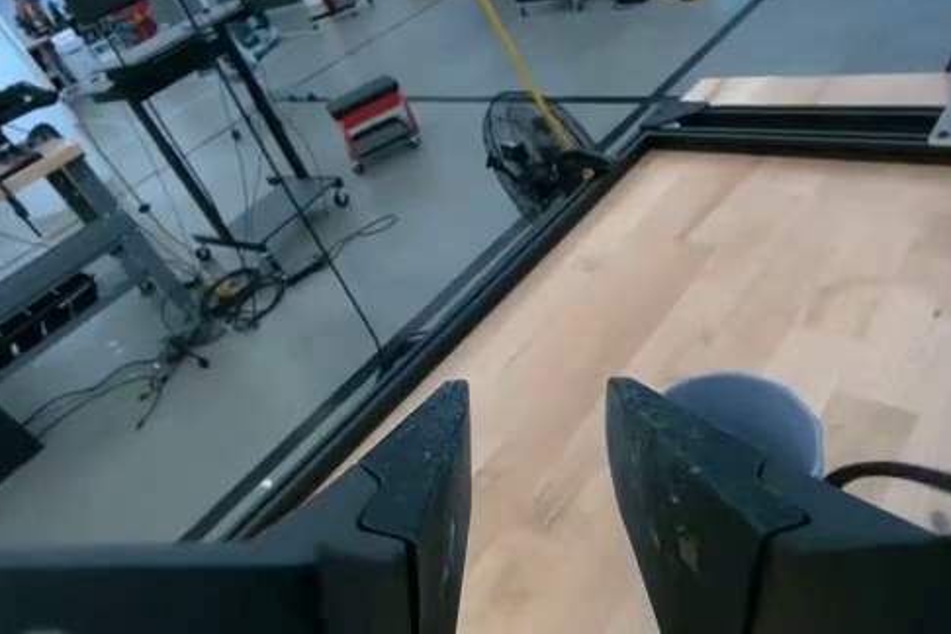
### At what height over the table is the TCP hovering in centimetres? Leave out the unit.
28.7

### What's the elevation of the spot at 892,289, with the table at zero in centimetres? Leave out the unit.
0.0

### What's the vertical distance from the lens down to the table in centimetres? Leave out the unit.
36.5

